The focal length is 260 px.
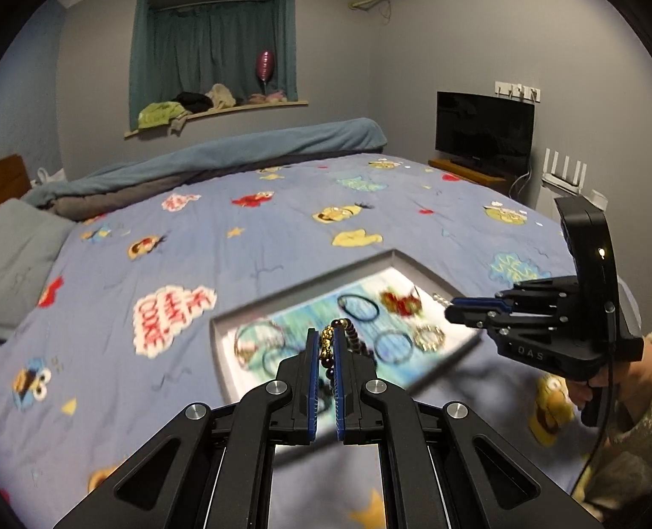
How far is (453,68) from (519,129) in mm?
751

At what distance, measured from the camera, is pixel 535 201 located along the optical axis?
111.2 centimetres

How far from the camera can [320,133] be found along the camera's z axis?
115.2 cm

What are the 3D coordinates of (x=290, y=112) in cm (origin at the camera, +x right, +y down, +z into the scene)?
(-32.0, -136.7, 205.4)

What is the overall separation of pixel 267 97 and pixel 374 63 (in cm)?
108.6

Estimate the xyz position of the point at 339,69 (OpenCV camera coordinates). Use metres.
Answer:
(0.126, -1.861, 1.988)

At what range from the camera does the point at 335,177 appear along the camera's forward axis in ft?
2.870

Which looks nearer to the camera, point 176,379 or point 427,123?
point 176,379

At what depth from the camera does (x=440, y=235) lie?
0.505 metres

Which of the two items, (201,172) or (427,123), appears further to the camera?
(427,123)

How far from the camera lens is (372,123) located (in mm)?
1211

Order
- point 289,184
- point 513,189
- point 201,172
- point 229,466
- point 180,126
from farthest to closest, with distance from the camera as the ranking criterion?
point 180,126 > point 513,189 > point 201,172 > point 289,184 > point 229,466

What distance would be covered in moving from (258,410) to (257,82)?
3019 millimetres

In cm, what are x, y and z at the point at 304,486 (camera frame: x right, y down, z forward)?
(-1.9, 18.9, 16.3)

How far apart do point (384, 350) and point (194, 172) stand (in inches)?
40.66

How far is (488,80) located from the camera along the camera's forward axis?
113.4cm

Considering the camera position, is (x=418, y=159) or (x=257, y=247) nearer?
(x=257, y=247)

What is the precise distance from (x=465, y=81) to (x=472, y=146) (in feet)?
1.744

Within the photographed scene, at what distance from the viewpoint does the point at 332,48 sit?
6.044 feet

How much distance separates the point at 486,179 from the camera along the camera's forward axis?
1185mm

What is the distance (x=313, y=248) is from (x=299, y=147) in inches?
31.80

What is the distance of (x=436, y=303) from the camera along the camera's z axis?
0.340 metres

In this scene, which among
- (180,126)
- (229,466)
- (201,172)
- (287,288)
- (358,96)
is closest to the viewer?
(229,466)
